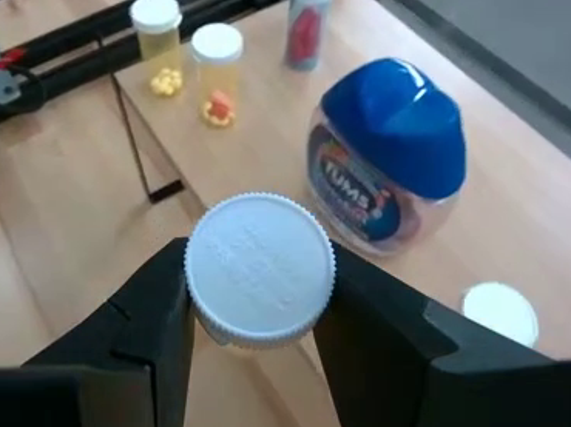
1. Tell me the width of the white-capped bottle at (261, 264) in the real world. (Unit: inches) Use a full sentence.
A gripper closing on the white-capped bottle at (261, 264) needs an opening of about 1.1 inches.
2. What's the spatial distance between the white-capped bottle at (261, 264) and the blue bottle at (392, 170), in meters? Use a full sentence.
distance from the white-capped bottle at (261, 264) to the blue bottle at (392, 170) is roughly 0.129 meters
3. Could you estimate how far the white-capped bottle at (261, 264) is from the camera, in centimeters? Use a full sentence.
Measured from the camera, the white-capped bottle at (261, 264) is 9.0 centimeters away.
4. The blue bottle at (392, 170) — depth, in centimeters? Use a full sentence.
In this image, the depth of the blue bottle at (392, 170) is roughly 20.1 centimeters.
